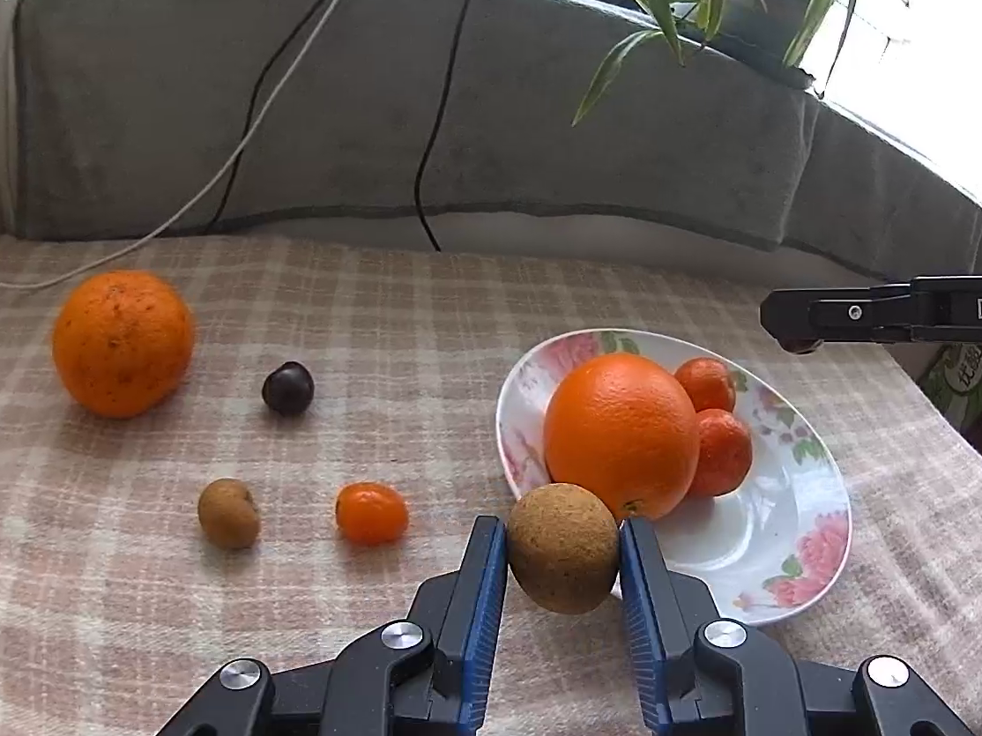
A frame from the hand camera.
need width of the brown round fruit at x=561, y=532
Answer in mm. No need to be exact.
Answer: 23 mm
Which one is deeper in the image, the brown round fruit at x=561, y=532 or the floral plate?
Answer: the floral plate
